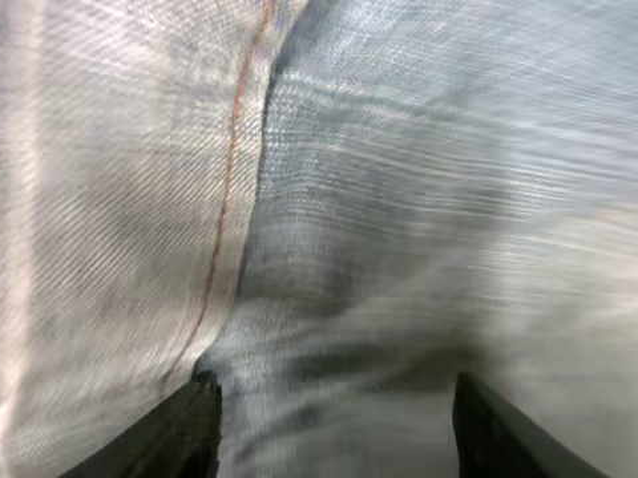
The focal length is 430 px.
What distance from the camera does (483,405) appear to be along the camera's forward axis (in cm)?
7.5

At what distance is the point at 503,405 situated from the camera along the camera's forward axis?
2.91 inches

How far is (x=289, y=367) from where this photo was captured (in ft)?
0.341

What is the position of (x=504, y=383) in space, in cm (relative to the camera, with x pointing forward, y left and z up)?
(12.1, -5.3, -4.2)

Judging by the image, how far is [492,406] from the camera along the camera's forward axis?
73 millimetres

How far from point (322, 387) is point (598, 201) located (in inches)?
3.77

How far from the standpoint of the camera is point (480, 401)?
0.250ft

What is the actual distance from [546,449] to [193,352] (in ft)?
0.236

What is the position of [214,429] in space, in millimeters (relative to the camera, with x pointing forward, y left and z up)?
(91, 22, -40)

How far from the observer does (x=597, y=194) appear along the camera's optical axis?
12.2 centimetres

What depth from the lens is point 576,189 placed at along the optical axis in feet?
0.391

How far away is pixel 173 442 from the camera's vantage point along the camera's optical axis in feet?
0.233

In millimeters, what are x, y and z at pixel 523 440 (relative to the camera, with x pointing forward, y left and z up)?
(62, -30, -30)

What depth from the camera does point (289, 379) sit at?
0.104 meters
